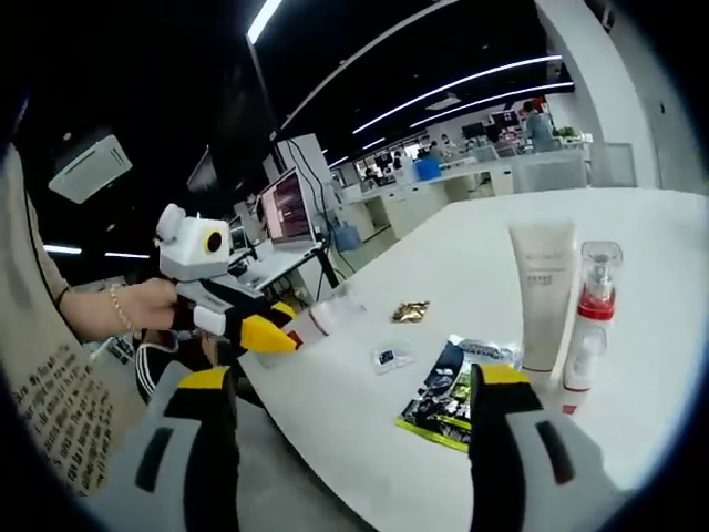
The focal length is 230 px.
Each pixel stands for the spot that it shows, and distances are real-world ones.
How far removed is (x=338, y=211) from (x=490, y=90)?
14.713ft

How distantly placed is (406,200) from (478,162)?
4.448 ft

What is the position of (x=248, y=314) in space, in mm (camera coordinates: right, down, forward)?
(-93, 44, 192)

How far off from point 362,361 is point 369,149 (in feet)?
19.648

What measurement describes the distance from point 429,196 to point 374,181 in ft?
5.663

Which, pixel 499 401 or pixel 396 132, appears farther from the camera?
pixel 396 132

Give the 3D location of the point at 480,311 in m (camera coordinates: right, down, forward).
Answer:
(0.214, 0.078, 0.343)

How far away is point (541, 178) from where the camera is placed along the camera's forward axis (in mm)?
825

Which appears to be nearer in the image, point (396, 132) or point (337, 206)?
point (337, 206)

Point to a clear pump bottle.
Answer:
(588, 321)

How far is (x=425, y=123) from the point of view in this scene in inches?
190.24

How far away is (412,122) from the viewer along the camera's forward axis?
493.9 cm

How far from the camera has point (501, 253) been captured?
47.7 cm

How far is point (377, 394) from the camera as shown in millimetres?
285

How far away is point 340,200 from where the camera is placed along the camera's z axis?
4024mm

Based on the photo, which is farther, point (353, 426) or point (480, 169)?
point (480, 169)

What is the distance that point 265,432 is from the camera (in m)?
0.267

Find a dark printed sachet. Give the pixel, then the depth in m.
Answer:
(453, 388), 0.236 m

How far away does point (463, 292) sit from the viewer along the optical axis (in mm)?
415

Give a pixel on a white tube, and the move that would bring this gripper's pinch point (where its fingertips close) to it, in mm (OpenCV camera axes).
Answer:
(541, 290), offset (144, -34, 18)
